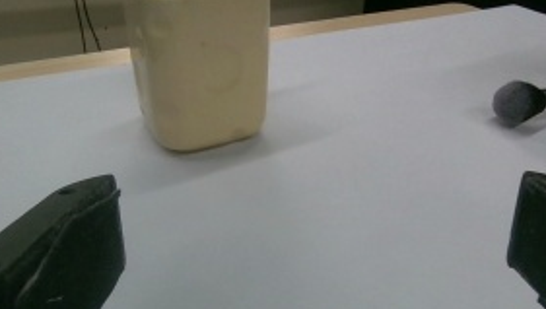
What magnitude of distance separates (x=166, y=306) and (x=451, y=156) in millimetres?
224

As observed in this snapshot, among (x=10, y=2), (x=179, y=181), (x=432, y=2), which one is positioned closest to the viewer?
(x=179, y=181)

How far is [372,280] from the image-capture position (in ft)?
0.695

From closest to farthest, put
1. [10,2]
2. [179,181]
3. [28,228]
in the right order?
[28,228], [179,181], [10,2]

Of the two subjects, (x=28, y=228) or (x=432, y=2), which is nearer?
(x=28, y=228)

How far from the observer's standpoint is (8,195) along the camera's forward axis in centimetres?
25.5

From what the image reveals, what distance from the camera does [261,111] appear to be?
30.4cm

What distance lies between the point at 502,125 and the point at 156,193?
0.921 ft

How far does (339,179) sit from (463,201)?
3.13 inches

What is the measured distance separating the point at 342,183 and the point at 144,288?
0.139 m

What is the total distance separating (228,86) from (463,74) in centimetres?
27.6

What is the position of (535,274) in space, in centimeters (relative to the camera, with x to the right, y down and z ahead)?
(5.3, 2.4, 8.4)

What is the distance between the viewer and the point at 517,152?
31.6cm

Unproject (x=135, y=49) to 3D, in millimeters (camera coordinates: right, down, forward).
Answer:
(-90, -69, 277)

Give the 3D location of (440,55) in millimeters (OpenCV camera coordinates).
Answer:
(188, -111, 474)

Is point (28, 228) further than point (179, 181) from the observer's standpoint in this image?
No

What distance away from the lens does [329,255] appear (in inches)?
8.84

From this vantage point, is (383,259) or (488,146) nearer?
(383,259)

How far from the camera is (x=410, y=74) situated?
427 millimetres

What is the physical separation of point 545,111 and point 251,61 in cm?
27.5

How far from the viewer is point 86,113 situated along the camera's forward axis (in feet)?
1.107

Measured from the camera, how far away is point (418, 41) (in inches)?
19.96

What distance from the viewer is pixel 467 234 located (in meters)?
0.243
